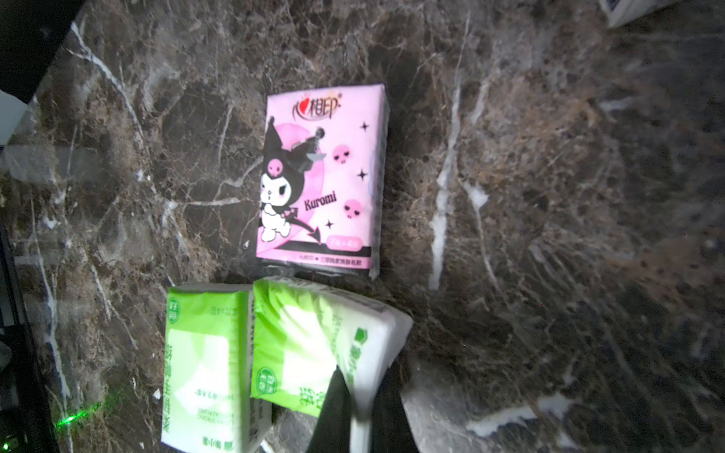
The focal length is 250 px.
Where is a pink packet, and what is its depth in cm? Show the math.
Position in the image: (321, 176)
Edge pixels: (316, 268), (327, 88)
Size in pixels = sqrt((327 - 316)**2 + (268 - 88)**2) = 180 px
Real size ~ 6.9 cm
Depth = focal length * real size / size in pixels = 250 * 6.9 / 180 = 9.6 cm
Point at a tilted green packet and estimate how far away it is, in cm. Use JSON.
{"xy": [310, 338], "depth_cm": 9.4}
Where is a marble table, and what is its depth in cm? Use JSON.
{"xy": [549, 196], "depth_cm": 9.9}
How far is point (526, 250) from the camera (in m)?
0.101
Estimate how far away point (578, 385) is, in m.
0.093
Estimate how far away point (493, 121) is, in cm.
10.7
